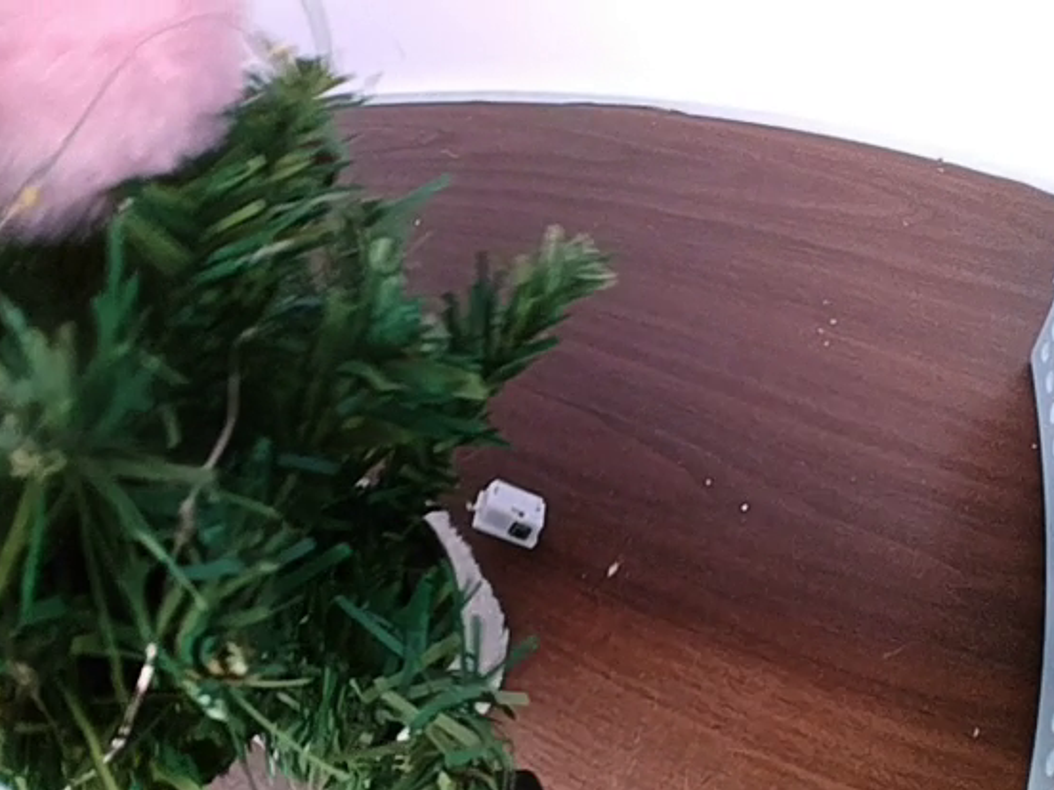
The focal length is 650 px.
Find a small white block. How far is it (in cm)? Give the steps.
Pixel: (508, 512)
Endpoints: (475, 500), (543, 525)
Size in the image = sqrt((543 - 475)^2 + (525 - 500)^2) = 72 px
Physical size: about 3.1 cm
Depth = focal length * physical size / size in the image = 650 * 3.1 / 72 = 28.0 cm
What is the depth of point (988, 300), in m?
0.238
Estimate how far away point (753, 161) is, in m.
0.324
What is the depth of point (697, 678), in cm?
22.1
